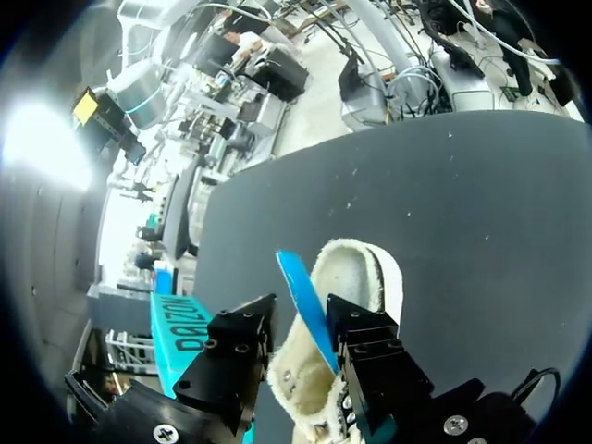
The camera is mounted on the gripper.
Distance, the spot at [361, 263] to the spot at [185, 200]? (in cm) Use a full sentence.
The segment joining the spot at [361, 263] and the spot at [185, 200] has a length of 120.2 cm.
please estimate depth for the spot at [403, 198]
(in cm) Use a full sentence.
In camera coordinates, the spot at [403, 198] has a depth of 17.8 cm.
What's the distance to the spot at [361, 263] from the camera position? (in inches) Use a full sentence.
Relative to the camera, the spot at [361, 263] sits at a depth of 6.2 in.
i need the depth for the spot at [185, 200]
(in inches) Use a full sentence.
The distance between the lens and the spot at [185, 200] is 41.5 in.
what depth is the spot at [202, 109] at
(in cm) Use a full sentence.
From the viewpoint of this photo, the spot at [202, 109] is 161.7 cm away.
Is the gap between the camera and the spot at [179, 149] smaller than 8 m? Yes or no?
yes
